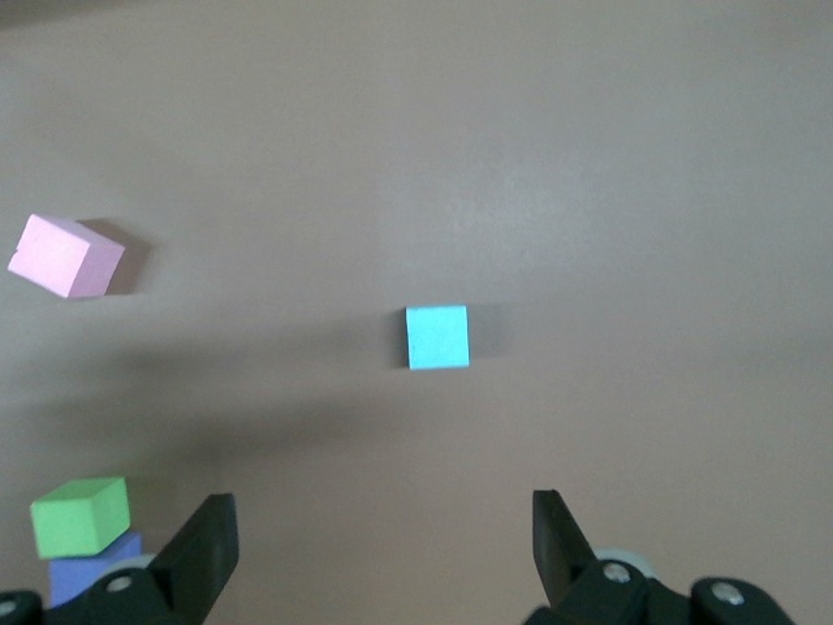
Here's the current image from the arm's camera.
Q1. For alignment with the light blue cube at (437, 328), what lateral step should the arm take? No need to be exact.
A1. Right 0.03 m

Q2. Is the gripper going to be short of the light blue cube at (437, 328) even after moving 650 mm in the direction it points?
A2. No

